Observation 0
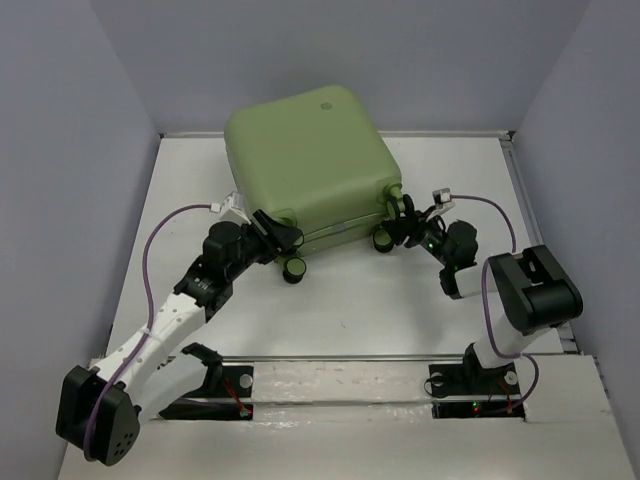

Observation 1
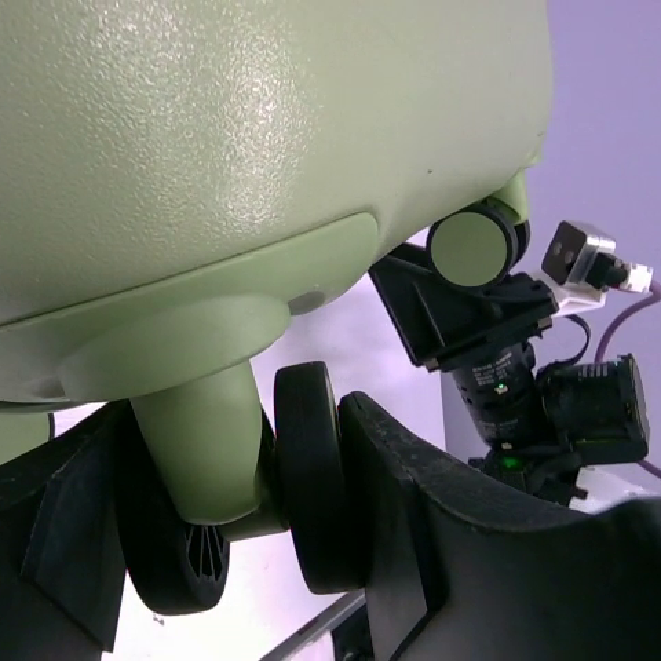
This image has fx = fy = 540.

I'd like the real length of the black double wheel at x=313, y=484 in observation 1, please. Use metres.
0.051 m.
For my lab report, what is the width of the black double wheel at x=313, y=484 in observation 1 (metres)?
0.014 m.
